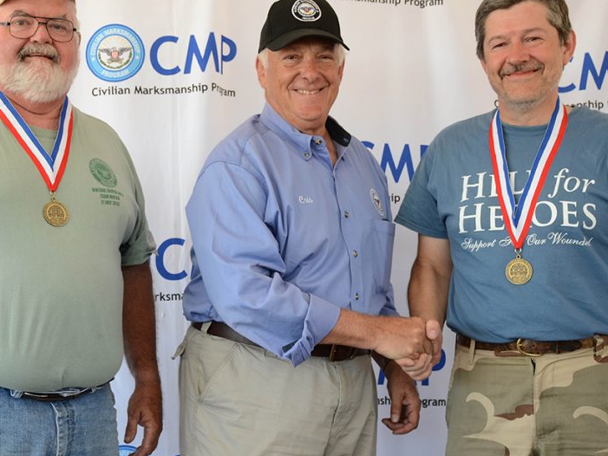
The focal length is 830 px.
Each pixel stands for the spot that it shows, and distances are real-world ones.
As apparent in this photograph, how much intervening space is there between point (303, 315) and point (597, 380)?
81 cm

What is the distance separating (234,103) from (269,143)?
2.96 feet

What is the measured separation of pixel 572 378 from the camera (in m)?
2.31

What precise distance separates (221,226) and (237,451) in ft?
2.05

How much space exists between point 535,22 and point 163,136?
150 centimetres

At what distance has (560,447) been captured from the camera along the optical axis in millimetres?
2302

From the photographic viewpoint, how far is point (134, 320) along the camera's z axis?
8.58 ft

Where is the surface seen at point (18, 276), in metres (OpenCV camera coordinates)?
(-0.72, 0.12, 2.07)

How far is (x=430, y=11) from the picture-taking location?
352 centimetres

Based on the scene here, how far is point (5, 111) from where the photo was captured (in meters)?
2.24

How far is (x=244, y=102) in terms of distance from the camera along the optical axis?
3.36m

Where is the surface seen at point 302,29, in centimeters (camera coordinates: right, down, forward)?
(-1, -61, 255)

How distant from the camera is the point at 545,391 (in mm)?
2310

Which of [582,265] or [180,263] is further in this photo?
[180,263]

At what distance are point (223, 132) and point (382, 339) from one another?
4.31 feet

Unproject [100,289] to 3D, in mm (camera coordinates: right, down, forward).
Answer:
(-550, 168, 2223)

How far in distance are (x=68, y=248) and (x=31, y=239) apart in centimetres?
10

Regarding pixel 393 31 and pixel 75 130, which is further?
pixel 393 31

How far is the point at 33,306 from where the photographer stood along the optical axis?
6.81 ft

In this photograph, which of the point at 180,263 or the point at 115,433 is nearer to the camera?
the point at 115,433

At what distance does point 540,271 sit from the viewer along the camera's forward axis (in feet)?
7.72
